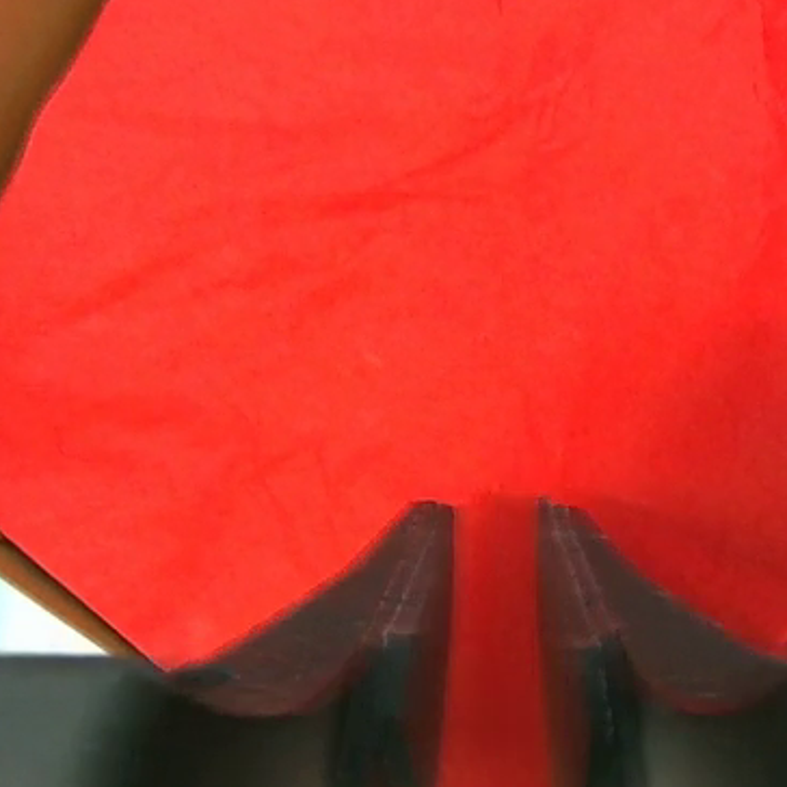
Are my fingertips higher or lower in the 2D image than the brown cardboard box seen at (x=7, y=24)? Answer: lower
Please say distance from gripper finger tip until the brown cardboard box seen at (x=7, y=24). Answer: 15.3 cm
